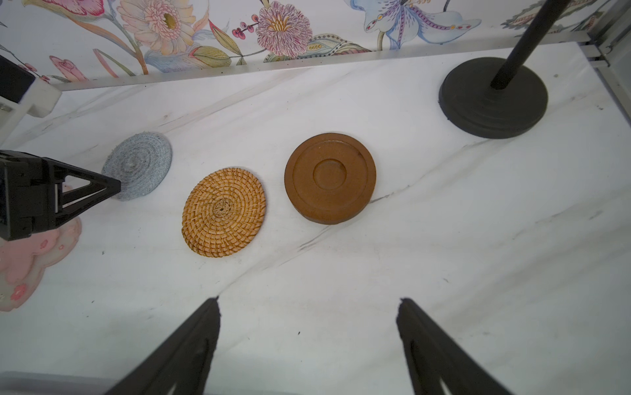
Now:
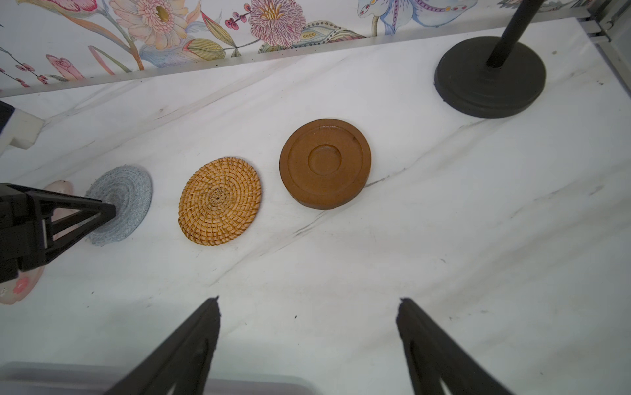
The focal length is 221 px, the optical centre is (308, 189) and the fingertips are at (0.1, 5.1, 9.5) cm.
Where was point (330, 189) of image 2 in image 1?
[334, 204]
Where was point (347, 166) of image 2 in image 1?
[352, 181]
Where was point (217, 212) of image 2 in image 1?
[221, 223]
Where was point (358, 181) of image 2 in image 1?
[362, 197]
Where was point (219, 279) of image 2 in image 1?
[222, 292]
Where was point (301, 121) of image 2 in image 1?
[306, 134]
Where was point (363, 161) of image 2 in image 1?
[368, 177]
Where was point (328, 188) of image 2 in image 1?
[333, 203]
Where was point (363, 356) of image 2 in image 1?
[366, 374]
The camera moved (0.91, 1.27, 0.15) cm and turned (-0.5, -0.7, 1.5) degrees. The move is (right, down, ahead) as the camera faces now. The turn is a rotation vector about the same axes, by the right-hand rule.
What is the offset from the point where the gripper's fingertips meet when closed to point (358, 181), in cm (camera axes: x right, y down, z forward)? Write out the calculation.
Same point in image 1: (362, 197)
Lens distortion: small, but non-square pixels can throw off triangulation
Depth by eye ≈ 24.4 cm
Right of the camera = (x − centre x) × depth / focal length = (358 − 308) × 24.4 / 221 = 5.5 cm
Down from the camera = (y − centre y) × depth / focal length = (181 − 189) × 24.4 / 221 = -0.9 cm
Offset = (right, down, depth) − fingertips = (5.5, -0.9, 24.4) − (0.1, 5.1, 9.5) = (5.4, -6.0, 14.9) cm
If I closed now, would that point be between the fingertips? no
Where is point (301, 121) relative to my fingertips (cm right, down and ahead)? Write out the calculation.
Same point in image 1: (306, 134)
Lens distortion: small, but non-square pixels can throw off triangulation
Depth by eye ≈ 30.1 cm
Right of the camera ≈ -0.9 cm
Down from the camera ≈ -8.6 cm
Offset = (right, down, depth) − fingertips = (-0.9, -8.6, 30.1) − (0.1, 5.1, 9.5) = (-1.0, -13.7, 20.6) cm
If I closed now, would that point be between the fingertips? no
